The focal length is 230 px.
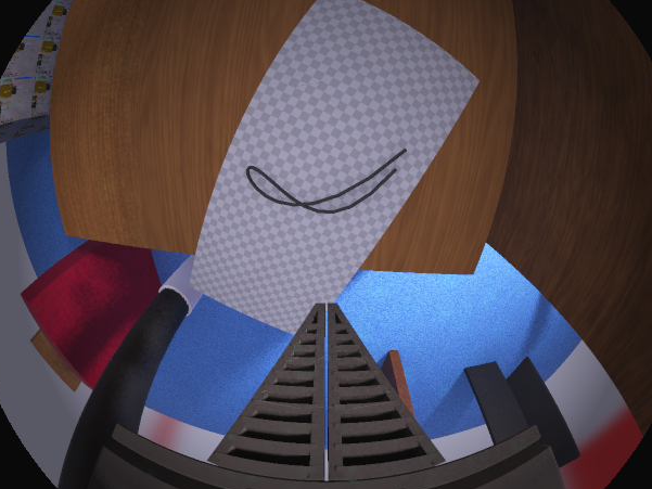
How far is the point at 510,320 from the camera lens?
55.11 inches

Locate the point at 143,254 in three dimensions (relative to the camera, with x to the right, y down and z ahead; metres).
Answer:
(-1.088, 0.062, 1.068)

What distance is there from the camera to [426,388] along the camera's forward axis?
1.804 m

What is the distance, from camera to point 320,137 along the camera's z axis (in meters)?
0.300

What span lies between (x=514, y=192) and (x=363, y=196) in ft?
1.594

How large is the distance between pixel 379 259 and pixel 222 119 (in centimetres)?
34.2

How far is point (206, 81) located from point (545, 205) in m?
0.726

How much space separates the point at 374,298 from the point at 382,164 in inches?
41.31

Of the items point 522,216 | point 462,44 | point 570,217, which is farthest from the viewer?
point 522,216

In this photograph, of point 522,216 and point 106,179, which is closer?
point 106,179

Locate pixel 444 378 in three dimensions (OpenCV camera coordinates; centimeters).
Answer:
(112.6, 129.7, 173.5)

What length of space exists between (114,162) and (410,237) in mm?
595

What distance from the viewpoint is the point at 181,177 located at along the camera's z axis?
0.324 metres

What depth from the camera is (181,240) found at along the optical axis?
37.7 centimetres

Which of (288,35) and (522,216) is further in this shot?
(522,216)

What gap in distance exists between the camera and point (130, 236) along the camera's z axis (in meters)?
0.376

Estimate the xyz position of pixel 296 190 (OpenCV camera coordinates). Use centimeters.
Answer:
(-4.4, -8.1, 33.5)

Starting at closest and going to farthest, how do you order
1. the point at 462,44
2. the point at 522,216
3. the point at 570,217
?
1. the point at 462,44
2. the point at 570,217
3. the point at 522,216

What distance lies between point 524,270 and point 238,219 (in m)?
0.659

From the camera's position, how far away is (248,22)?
213 mm

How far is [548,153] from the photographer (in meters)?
0.329

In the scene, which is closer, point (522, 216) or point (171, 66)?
point (171, 66)

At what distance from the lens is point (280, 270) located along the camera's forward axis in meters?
0.399
